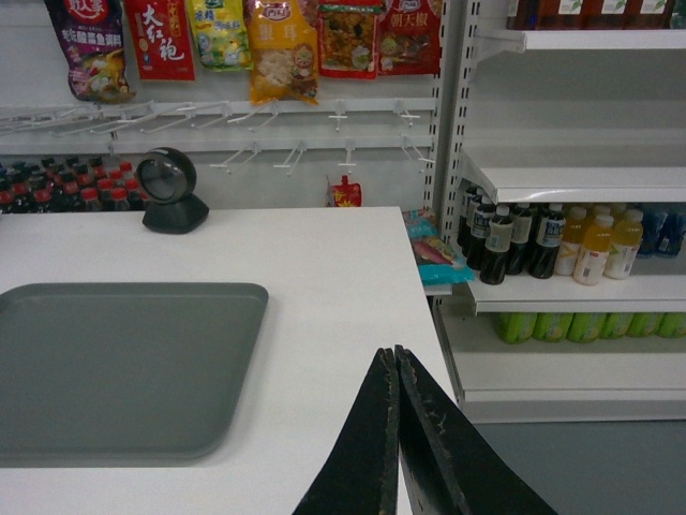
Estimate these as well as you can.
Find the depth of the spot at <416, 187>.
1250mm
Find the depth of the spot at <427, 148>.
1194mm
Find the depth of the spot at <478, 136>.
1177mm
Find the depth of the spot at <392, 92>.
1108mm
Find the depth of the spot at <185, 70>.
1033mm
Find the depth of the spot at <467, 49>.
1074mm
